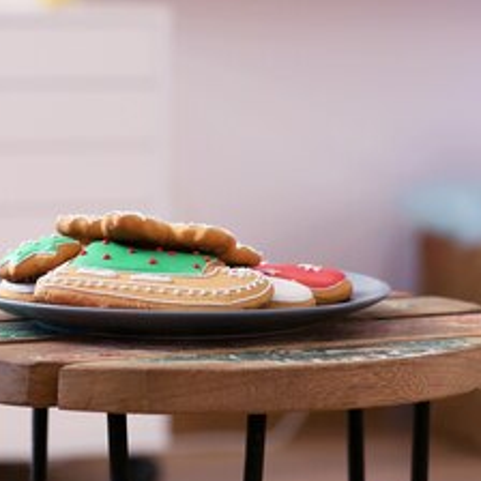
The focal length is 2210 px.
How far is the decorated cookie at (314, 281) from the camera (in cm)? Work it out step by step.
Edges: (258, 269), (351, 285)
Actual span ≈ 7.5 cm
Span in pixels = sqrt((351 - 258)^2 + (285 - 269)^2) = 94 px
Depth = focal length * actual span / span in pixels = 2210 * 7.5 / 94 = 176.3 cm
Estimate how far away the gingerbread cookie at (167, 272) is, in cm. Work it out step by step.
Edges: (38, 278), (273, 293)
Actual span ≈ 17.5 cm
Span in pixels = sqrt((273 - 38)^2 + (293 - 278)^2) = 235 px
Depth = focal length * actual span / span in pixels = 2210 * 17.5 / 235 = 164.6 cm
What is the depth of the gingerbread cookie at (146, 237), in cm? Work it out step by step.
Edges: (55, 223), (261, 254)
Actual span ≈ 15.9 cm
Span in pixels = sqrt((261 - 55)^2 + (254 - 223)^2) = 208 px
Depth = focal length * actual span / span in pixels = 2210 * 15.9 / 208 = 168.9 cm
